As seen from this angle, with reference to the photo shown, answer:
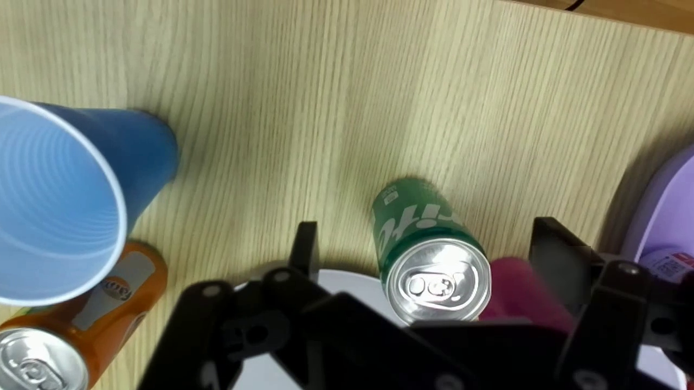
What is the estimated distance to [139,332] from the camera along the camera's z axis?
32.5 centimetres

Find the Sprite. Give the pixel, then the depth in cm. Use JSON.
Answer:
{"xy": [428, 249], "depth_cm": 19.8}

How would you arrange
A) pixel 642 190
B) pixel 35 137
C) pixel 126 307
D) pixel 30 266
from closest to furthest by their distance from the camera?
pixel 30 266 → pixel 35 137 → pixel 126 307 → pixel 642 190

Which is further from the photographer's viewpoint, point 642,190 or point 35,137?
point 642,190

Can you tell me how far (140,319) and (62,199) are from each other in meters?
0.093

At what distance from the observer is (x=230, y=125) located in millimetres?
278

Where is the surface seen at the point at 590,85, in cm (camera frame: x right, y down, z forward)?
(16.9, -7.7, 27.9)

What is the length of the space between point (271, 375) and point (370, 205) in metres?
0.170

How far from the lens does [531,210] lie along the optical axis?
1.003 ft

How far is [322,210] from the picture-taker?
0.982 feet

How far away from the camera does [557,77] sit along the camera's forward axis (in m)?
0.276

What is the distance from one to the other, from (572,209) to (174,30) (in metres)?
0.313

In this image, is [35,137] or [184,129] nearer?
[35,137]

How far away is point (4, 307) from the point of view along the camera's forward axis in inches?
12.22

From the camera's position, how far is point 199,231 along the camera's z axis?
300 mm

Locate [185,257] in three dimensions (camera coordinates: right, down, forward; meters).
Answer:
(-0.127, 0.048, 0.306)

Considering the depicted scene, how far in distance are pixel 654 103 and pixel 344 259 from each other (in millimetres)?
253

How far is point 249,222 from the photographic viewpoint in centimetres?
30.0
